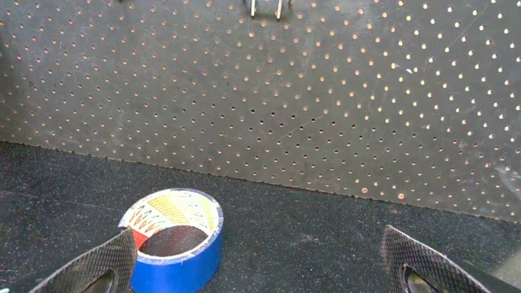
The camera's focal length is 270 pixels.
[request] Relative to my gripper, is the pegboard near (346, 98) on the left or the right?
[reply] right
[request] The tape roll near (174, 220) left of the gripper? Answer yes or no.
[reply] yes
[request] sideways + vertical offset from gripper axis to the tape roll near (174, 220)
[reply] left: 3.7 inches, down: 5.1 inches
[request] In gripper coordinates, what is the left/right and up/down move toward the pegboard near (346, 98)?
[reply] right: 4.0 inches, down: 1.0 inches
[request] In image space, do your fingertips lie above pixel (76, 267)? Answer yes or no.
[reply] yes
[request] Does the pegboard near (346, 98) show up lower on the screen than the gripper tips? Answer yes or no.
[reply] no
